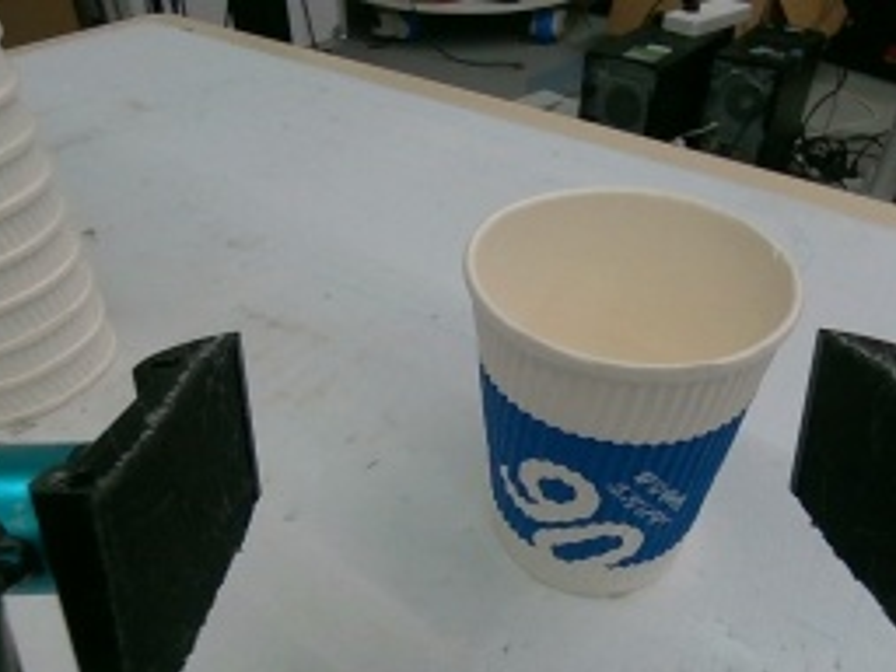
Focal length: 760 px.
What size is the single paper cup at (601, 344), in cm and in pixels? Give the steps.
Real span ~ 10.4 cm
Edge pixels: (504, 539), (675, 198)
Span in the image = sqrt((675 - 504)**2 + (539 - 198)**2) = 381 px
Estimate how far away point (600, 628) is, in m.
0.208
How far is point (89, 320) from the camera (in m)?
0.280
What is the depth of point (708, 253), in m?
0.199
